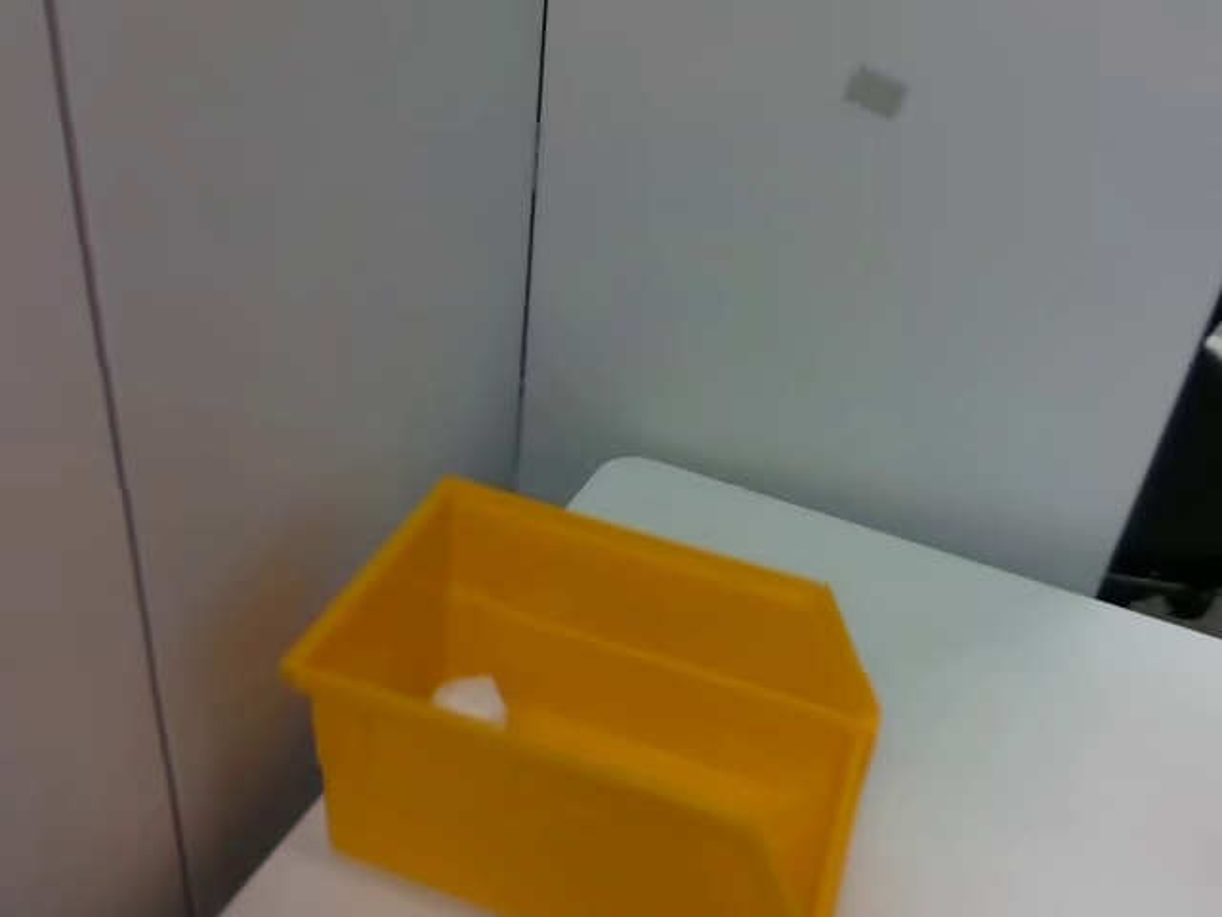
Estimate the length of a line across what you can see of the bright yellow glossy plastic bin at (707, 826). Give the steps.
Actual span: about 23.1 cm
Opposite edges: (298, 643), (853, 806)
Span in the image = sqrt((853 - 298)^2 + (806 - 643)^2) = 578 px
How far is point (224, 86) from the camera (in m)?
0.397
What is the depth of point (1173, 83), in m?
0.594
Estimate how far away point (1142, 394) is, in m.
0.679
